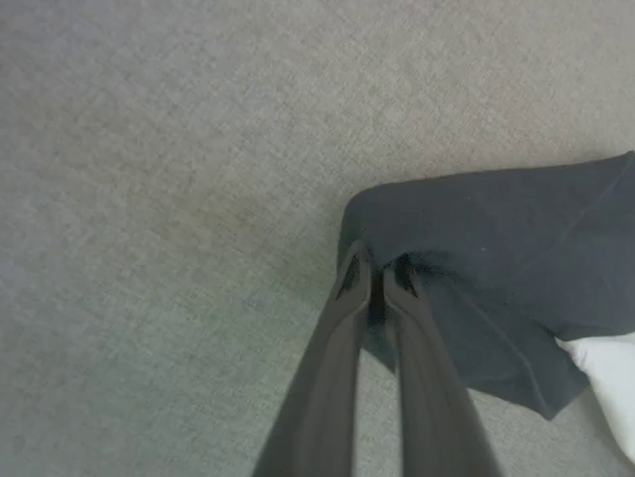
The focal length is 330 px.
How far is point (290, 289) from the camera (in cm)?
14.6
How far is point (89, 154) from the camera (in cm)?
12.4
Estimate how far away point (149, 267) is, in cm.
12.8
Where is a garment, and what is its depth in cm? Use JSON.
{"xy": [528, 242], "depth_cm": 17.2}
